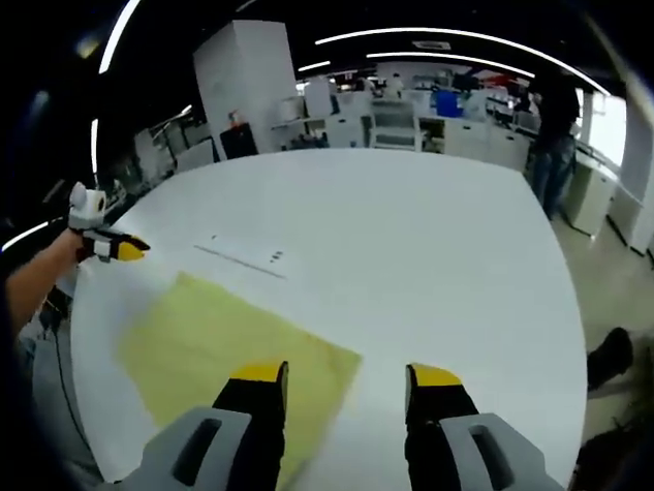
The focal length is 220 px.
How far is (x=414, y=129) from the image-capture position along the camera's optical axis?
1617 millimetres

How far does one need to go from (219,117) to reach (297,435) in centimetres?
335.1

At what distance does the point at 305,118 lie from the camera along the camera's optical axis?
2.11 meters

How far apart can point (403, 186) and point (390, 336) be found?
1.168 ft

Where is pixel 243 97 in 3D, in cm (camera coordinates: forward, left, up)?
(209.5, 104.5, 182.5)

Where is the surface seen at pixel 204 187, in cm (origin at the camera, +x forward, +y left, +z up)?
(79.4, 51.7, 24.9)

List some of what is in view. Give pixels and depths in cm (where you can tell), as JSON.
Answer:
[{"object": "socket panel", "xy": [246, 255], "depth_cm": 36.2}, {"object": "person", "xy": [546, 111]}]

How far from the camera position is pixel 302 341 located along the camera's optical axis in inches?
8.68

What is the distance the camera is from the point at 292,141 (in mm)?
2523

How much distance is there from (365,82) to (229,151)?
2.79 m

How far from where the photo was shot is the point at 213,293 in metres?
0.30

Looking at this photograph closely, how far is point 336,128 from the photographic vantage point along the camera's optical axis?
1943mm

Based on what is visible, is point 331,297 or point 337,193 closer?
point 331,297

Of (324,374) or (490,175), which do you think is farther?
(490,175)

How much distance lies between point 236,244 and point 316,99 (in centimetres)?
212.2

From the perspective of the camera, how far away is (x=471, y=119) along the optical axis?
4.749 ft

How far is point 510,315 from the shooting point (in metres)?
0.18

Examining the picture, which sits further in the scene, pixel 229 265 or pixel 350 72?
pixel 350 72
